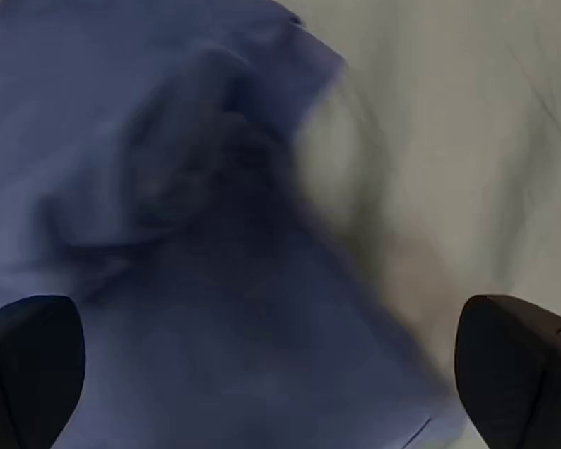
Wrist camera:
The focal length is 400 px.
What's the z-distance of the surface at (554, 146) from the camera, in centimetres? 13.4 centimetres
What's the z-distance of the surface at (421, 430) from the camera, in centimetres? 15.1 centimetres
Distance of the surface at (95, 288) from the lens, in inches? 7.7 inches
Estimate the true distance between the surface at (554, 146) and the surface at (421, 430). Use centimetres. 12.6 centimetres
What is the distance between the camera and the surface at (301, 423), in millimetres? 164 millimetres
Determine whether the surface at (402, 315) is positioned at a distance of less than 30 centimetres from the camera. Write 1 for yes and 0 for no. 1
